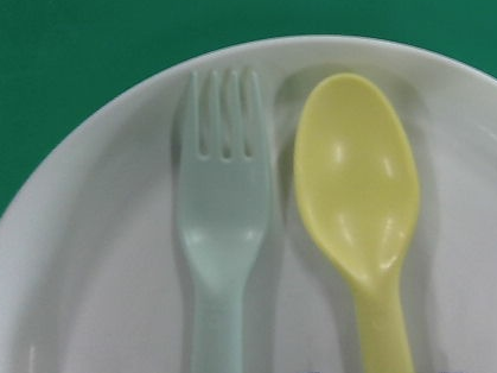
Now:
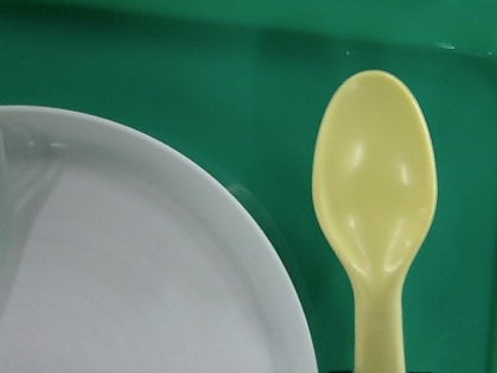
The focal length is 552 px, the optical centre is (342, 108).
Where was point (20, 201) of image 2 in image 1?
[274, 152]
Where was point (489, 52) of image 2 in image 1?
out of view
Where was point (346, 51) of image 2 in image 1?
out of view
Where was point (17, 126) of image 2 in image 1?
[262, 65]
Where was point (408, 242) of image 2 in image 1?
moved
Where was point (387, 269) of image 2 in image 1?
moved
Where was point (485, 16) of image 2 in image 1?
out of view
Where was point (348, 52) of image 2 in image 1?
out of view
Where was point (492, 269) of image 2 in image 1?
out of view
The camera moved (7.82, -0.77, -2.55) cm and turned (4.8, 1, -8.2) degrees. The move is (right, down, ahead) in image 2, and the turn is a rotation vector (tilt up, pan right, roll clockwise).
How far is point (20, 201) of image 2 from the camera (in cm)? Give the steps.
Same point in image 1: (274, 152)
Lens distortion: small
Without the rotation = (274, 152) rotated by (-4.8, -1, 8.2) degrees = (255, 188)
Parallax in x = 255 - 20 = 235 px
Pixels from centre = 255 - 342 = -87 px
Depth = (focal length × move right - pixels from centre × move ahead) / parallax = (552 × 7.82 - (-87) × (-2.55)) / 235 = (4316.64 - 221.85) / 235 = 4094.79 / 235 = 17.4 cm
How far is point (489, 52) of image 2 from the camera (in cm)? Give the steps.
Same point in image 1: out of view, so can't triangulate
Estimated depth ≈ 19.6 cm
